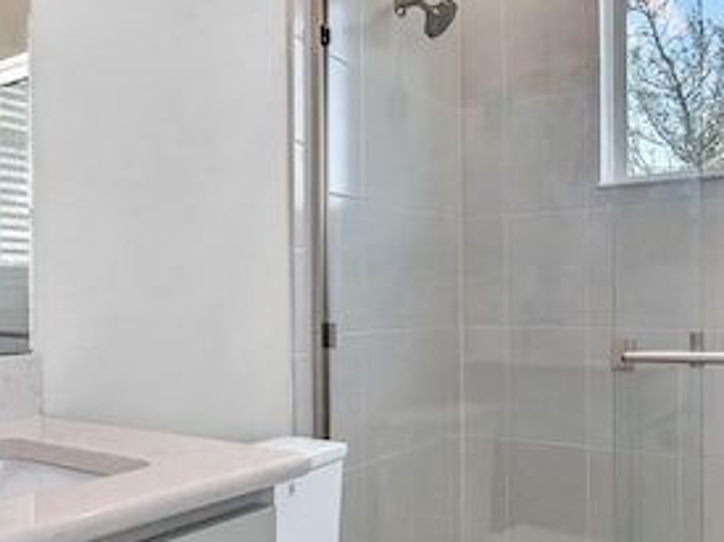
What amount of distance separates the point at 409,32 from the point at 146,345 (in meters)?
0.98

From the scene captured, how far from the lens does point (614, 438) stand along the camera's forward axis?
5.89ft

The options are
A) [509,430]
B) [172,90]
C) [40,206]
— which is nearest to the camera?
[40,206]

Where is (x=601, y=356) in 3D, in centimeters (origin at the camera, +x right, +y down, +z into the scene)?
(50, 18, 180)

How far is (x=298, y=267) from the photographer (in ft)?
6.26

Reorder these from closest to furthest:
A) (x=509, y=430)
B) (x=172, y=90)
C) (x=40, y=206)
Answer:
(x=40, y=206) → (x=172, y=90) → (x=509, y=430)

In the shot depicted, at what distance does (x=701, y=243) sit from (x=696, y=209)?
0.09 m

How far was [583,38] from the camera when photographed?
179cm

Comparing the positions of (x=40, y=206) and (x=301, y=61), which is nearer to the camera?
(x=40, y=206)

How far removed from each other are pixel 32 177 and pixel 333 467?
0.78 m

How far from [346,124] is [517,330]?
2.03 ft

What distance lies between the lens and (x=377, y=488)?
197 cm

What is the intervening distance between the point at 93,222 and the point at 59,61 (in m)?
0.27

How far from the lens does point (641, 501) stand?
1764 mm

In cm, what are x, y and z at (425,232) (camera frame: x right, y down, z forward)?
(15, -9, 199)

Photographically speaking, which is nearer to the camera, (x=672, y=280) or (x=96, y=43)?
(x=96, y=43)

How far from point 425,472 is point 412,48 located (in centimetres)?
101

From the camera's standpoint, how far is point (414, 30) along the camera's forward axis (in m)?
1.99

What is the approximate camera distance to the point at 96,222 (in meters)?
1.44

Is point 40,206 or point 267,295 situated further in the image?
point 267,295

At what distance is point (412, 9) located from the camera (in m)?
1.99

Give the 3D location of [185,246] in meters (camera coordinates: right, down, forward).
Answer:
(-0.35, -0.05, 1.63)

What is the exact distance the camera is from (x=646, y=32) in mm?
1759
